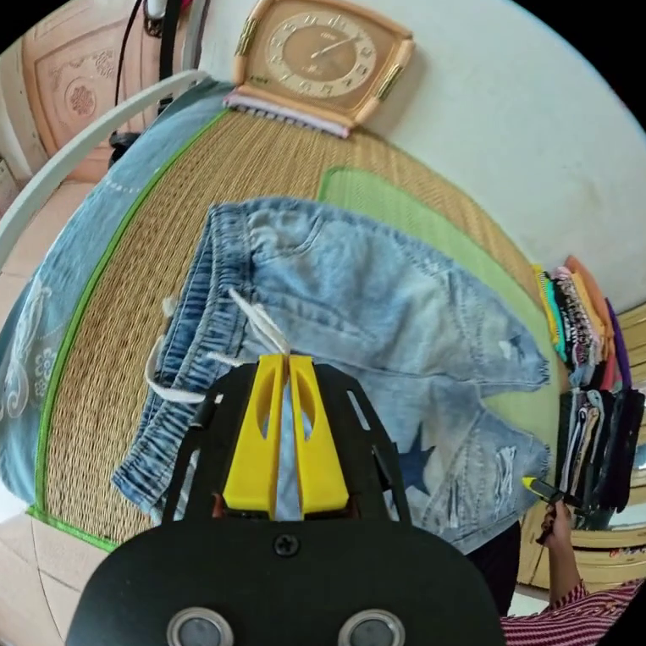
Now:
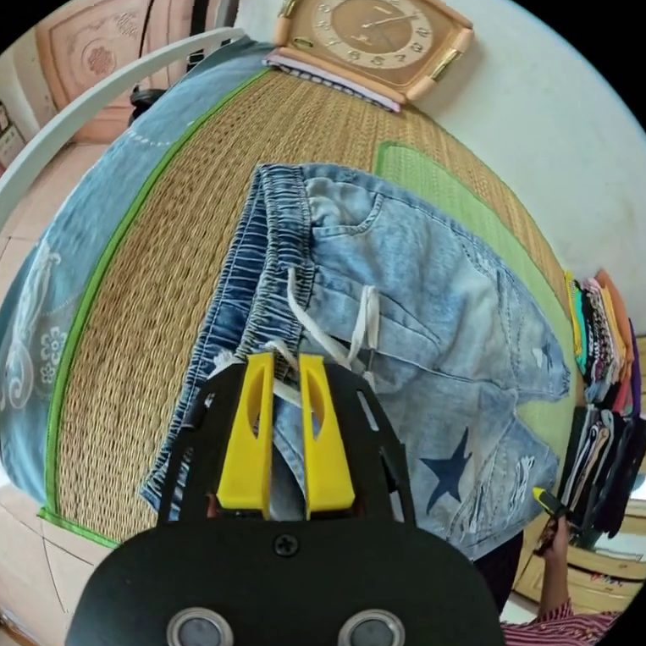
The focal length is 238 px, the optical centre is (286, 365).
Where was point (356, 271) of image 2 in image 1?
[292, 287]
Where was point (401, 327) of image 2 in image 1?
[336, 331]
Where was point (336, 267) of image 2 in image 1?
[273, 285]
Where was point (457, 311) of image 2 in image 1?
[398, 313]
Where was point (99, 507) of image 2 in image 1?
[80, 503]
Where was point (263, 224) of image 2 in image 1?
[211, 257]
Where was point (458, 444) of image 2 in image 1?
[414, 437]
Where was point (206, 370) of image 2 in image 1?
[167, 378]
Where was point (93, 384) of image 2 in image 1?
[77, 395]
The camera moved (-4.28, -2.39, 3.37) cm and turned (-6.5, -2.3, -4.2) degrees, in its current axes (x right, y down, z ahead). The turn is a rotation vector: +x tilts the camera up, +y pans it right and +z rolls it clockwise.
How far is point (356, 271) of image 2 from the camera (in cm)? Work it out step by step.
Match in image 1: (292, 287)
Lens distortion: too large to triangulate
Depth ≈ 21.7 cm
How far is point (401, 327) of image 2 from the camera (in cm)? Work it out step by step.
Match in image 1: (336, 331)
Lens distortion: too large to triangulate
Depth ≈ 21.9 cm
